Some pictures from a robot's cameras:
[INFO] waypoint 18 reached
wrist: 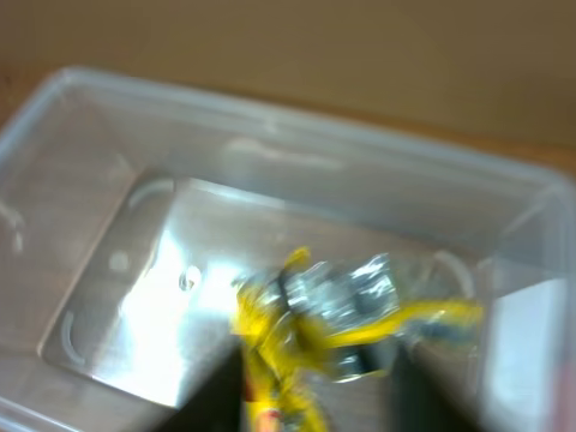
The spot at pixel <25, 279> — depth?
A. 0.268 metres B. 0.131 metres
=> A.
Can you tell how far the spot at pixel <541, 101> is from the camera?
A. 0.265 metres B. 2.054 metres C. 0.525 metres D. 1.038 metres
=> A.
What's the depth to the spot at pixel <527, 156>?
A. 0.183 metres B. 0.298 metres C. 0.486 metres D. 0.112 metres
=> B.
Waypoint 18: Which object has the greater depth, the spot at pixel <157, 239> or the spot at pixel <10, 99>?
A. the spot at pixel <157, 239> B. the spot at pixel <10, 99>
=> B.
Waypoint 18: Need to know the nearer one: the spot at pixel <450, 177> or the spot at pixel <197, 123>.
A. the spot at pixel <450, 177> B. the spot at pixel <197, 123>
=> A.
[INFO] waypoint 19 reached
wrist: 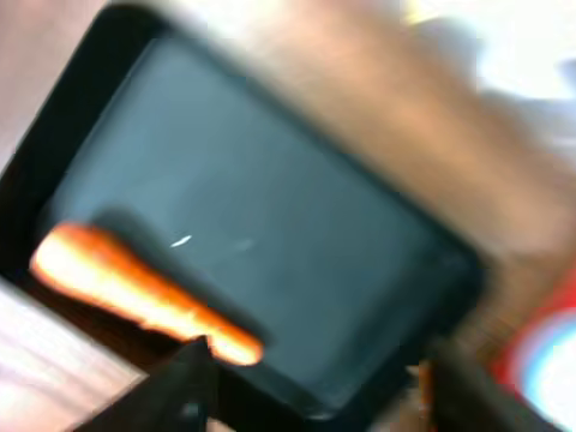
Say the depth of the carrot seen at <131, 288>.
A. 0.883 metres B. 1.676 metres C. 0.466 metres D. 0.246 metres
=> D.
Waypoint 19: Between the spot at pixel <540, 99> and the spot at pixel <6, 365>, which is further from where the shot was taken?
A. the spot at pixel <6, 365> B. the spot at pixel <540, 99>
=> A.
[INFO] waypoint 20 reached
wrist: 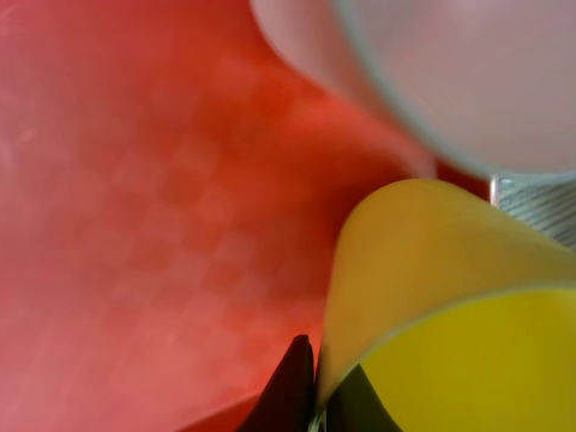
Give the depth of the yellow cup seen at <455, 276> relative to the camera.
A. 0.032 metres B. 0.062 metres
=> B.
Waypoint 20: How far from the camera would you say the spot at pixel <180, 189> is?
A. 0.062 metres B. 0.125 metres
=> B.
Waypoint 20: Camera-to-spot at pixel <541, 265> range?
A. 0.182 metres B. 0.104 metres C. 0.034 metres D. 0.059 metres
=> D.
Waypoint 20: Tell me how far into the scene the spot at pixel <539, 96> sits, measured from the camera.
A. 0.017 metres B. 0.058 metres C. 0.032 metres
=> B.
